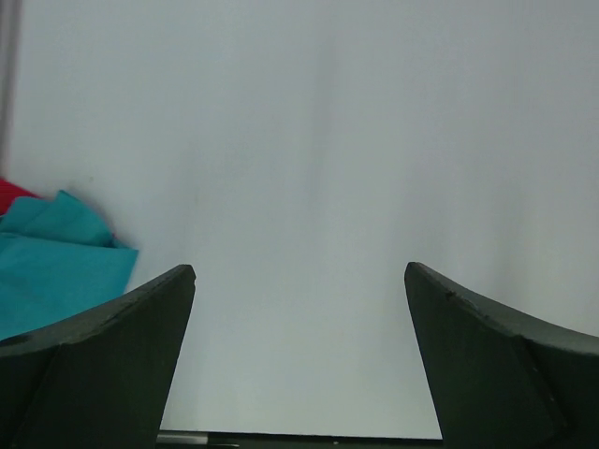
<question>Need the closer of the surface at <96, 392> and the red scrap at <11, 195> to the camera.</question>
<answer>The surface at <96, 392></answer>
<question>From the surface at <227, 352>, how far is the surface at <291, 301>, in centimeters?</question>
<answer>11.0 centimeters</answer>
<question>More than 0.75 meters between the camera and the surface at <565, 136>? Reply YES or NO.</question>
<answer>NO</answer>
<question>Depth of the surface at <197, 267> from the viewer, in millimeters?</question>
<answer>492 millimeters</answer>
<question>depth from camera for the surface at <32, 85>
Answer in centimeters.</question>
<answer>47.8 centimeters</answer>
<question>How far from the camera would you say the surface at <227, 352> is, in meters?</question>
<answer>0.496 meters</answer>
